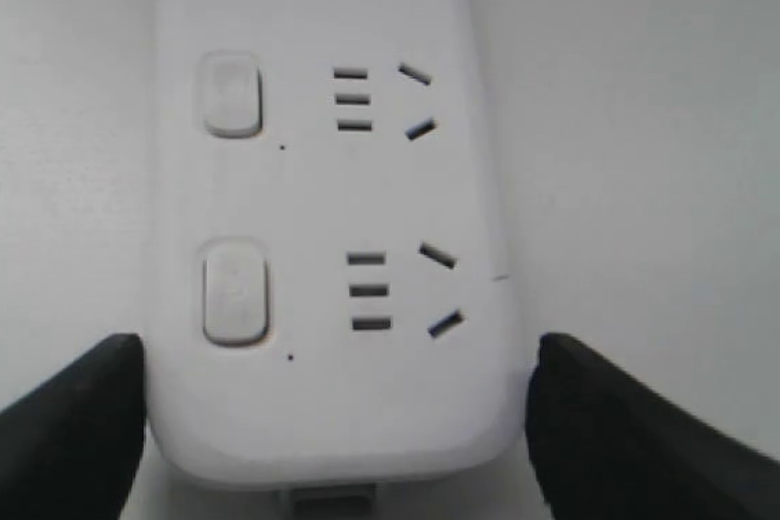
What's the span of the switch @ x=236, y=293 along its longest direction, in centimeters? 1.9 centimeters or so.
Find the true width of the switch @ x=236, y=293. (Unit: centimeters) My estimate is 1.2 centimeters.
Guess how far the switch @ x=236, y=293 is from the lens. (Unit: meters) The camera is 0.124 meters from the switch @ x=236, y=293.
